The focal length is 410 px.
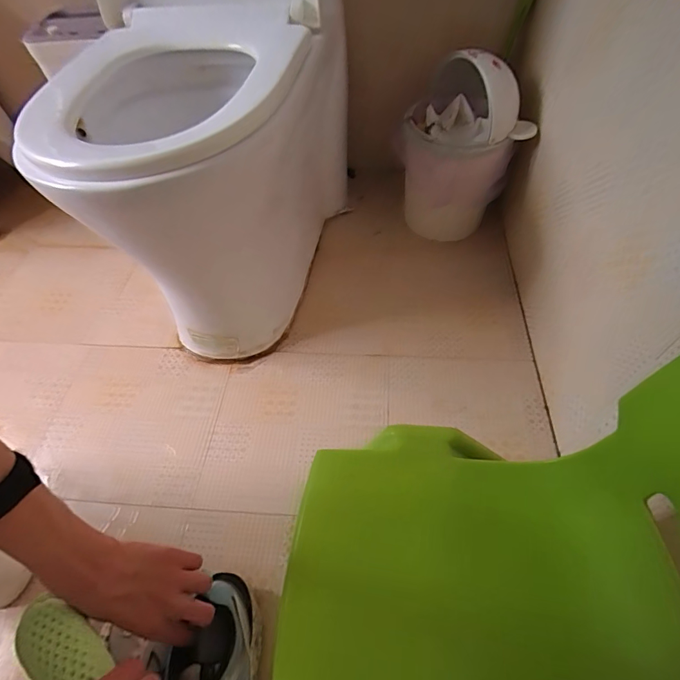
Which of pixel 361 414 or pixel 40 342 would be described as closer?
pixel 361 414

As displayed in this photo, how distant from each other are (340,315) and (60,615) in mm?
602

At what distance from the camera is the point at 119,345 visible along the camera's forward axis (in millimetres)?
795

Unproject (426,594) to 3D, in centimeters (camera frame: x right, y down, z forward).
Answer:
(7.1, 20.9, 33.8)

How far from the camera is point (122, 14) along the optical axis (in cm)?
64.6

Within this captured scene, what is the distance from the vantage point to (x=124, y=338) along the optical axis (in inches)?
31.57

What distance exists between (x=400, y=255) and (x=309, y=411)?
1.420 feet

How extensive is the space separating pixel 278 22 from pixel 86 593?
0.751 m

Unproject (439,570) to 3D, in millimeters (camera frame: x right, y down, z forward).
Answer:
(84, 194, 345)

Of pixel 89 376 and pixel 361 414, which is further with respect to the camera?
pixel 89 376

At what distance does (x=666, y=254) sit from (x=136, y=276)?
0.876 m

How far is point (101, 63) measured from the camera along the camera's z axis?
2.265ft

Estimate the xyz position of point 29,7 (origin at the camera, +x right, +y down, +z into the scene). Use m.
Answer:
(-0.577, -0.619, 0.765)

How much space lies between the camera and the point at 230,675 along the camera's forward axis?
436 mm

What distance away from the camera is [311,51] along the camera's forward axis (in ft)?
2.061

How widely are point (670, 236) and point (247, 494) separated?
0.621m

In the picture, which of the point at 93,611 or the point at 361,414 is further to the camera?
the point at 361,414

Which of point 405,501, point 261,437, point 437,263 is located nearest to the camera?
point 405,501

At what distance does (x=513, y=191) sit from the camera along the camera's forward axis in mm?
816

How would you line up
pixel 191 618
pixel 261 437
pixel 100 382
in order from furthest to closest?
pixel 100 382
pixel 261 437
pixel 191 618

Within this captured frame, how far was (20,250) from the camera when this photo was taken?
970 millimetres

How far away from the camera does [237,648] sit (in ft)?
1.488

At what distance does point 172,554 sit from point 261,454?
0.771 feet
